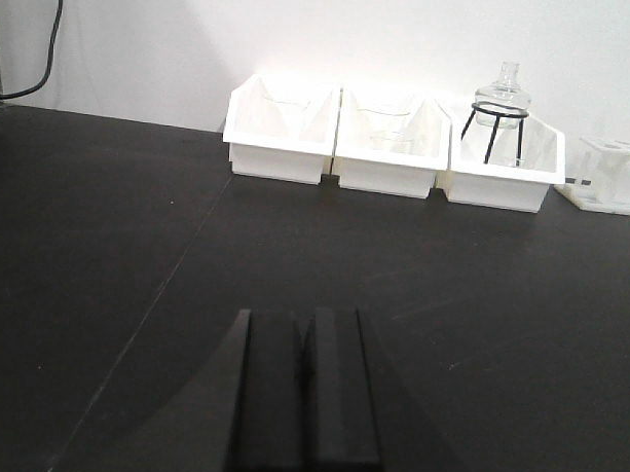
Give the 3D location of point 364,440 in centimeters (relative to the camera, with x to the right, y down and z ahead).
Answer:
(0.7, 3.0, 7.7)

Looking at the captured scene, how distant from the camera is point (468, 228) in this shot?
0.665 meters

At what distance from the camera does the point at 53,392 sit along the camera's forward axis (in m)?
0.338

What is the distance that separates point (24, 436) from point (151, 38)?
73.0cm

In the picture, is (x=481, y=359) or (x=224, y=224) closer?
(x=481, y=359)

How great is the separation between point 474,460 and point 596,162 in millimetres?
641

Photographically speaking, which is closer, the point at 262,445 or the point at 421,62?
the point at 262,445

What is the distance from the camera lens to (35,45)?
87.0 cm

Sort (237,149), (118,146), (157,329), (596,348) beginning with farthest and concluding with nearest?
(118,146), (237,149), (596,348), (157,329)

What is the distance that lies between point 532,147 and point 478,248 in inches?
10.39

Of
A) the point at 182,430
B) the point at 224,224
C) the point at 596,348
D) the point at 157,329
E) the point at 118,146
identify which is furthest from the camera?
the point at 118,146

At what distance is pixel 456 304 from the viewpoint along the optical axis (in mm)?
497

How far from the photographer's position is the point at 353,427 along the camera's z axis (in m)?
0.079

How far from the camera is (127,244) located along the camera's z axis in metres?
0.524

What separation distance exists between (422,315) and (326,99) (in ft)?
1.520

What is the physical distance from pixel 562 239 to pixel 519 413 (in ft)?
1.194

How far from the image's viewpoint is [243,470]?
7.6 cm

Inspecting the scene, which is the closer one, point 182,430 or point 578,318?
point 182,430

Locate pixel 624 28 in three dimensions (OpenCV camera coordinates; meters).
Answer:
(0.495, -0.334, 0.822)

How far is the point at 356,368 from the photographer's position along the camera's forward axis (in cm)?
9.4

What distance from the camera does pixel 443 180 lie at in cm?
76.0

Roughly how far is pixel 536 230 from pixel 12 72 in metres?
0.903

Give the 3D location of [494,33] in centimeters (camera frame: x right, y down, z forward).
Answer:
(29.4, -33.2, 83.5)
